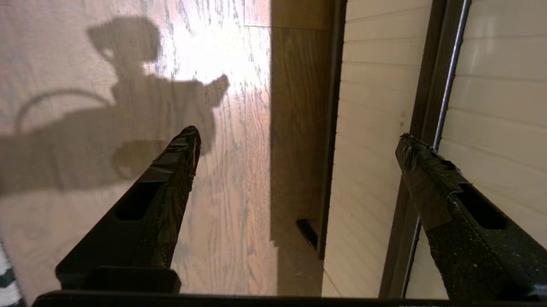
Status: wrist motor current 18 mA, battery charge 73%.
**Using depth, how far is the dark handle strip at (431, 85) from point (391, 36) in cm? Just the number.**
6.7

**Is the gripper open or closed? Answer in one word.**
Open

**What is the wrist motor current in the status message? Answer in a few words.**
18 mA

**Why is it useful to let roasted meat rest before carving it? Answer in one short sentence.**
Resting helps the meat keep its juices when it is cut.

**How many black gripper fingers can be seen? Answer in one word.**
Two

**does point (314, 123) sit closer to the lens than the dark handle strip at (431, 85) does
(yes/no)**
no

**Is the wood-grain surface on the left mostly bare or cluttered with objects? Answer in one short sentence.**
The wood-grain surface is mostly bare, with shadows falling across it.

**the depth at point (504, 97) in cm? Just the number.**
14.9

